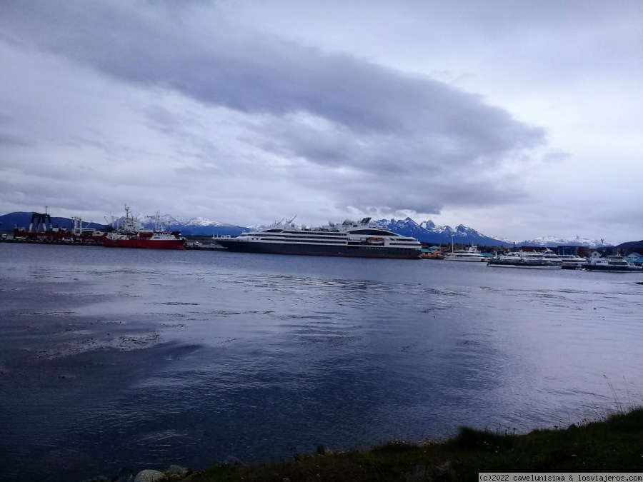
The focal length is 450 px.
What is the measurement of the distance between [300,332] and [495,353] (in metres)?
9.12

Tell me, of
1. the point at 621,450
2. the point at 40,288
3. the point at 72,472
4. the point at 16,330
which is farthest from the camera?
the point at 40,288

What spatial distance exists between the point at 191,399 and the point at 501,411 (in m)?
8.65

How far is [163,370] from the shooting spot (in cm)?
1522

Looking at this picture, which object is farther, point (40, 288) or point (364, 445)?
point (40, 288)

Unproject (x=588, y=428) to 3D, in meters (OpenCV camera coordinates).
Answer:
(5.35, 3.75, 9.02)

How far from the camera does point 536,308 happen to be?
36.5 m

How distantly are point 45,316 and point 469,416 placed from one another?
21346 mm

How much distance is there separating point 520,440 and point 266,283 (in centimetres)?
4018

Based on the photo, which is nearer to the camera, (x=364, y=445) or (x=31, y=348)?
(x=364, y=445)

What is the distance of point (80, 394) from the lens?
12.6 metres

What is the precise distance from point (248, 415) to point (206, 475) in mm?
3744

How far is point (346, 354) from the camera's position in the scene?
18281 millimetres

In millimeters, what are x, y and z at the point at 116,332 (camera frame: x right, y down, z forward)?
(-9437, 4216, 20750)

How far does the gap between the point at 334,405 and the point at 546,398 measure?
6808 millimetres

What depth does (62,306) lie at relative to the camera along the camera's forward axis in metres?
26.7

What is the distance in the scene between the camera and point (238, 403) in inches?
490

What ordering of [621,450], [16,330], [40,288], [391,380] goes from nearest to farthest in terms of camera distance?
[621,450], [391,380], [16,330], [40,288]

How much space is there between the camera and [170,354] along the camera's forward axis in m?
17.2

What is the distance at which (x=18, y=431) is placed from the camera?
10195 mm

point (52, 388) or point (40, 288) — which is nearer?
point (52, 388)

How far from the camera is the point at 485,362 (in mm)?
18094

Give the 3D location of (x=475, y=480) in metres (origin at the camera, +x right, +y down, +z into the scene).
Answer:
(2.19, 3.40, 6.39)
